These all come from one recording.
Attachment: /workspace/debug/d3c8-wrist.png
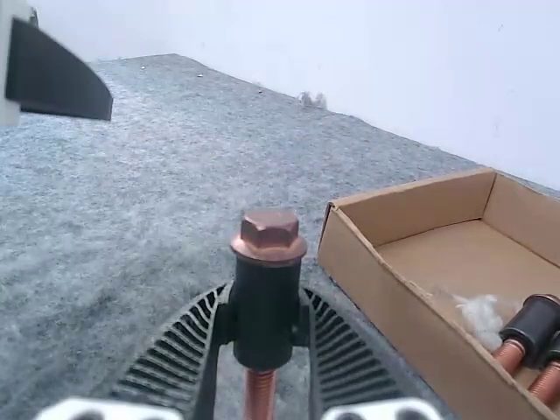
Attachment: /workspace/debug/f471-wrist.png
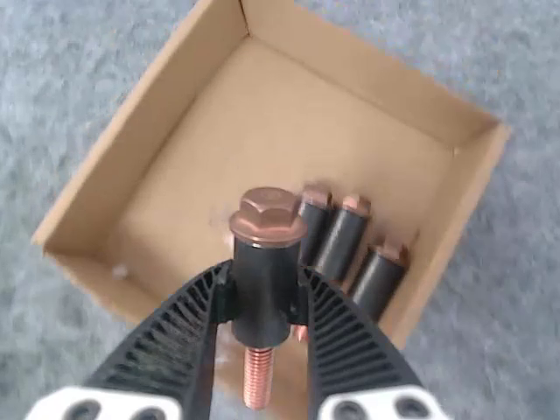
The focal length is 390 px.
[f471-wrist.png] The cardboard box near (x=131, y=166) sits 208 millimeters from the camera.
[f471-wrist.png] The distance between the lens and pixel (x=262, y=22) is 234 millimeters.
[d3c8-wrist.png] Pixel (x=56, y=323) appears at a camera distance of 180 millimeters.
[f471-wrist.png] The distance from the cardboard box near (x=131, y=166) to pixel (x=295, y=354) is 130 millimeters.
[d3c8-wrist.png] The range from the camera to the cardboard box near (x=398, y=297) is 187 millimeters.
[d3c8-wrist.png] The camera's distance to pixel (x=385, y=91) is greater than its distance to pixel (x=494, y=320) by 289 millimeters.
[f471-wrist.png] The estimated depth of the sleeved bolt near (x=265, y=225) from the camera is 106 millimeters.
